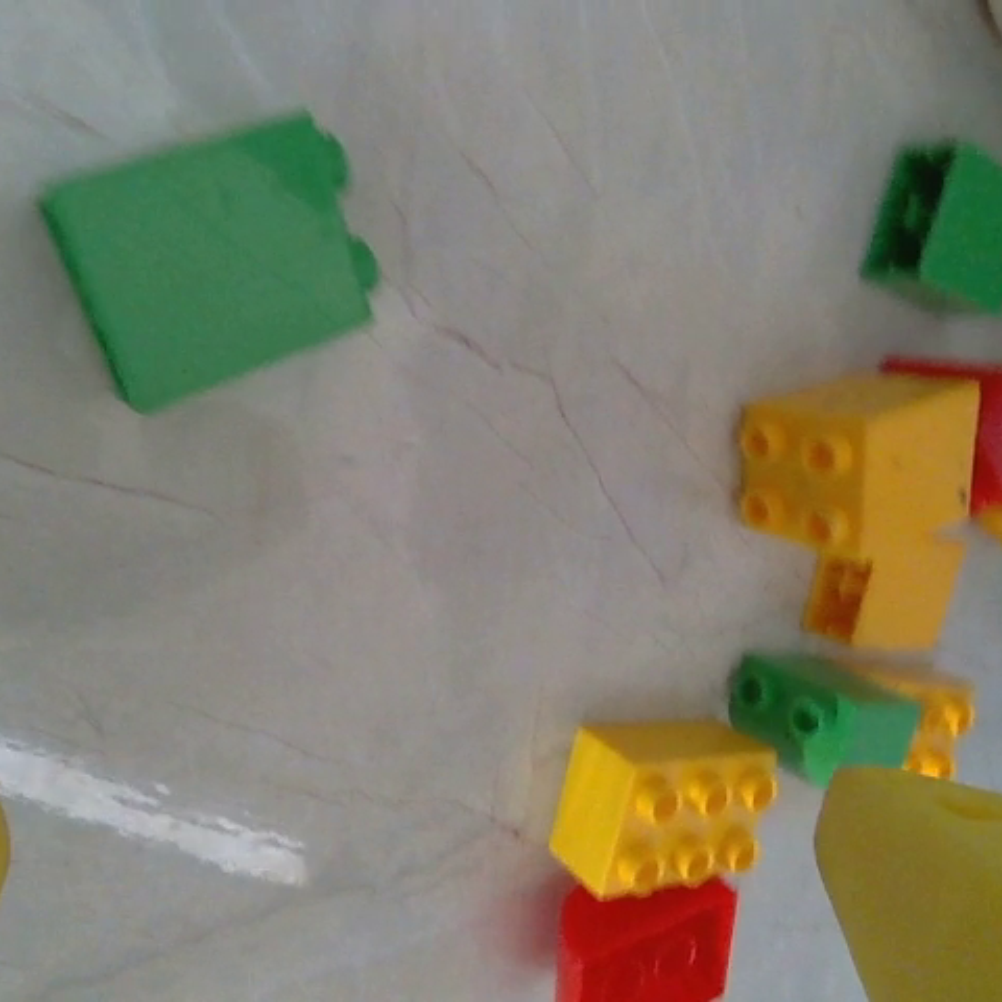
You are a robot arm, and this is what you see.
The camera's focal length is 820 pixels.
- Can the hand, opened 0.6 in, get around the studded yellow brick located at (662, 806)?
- Nope.
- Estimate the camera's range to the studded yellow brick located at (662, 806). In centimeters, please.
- It's about 17.4 cm away.
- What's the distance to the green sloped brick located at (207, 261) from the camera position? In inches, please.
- The depth is 4.4 in.
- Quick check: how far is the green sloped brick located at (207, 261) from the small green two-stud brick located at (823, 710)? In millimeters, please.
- 164 mm
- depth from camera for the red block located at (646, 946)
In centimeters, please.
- 18.1 cm.
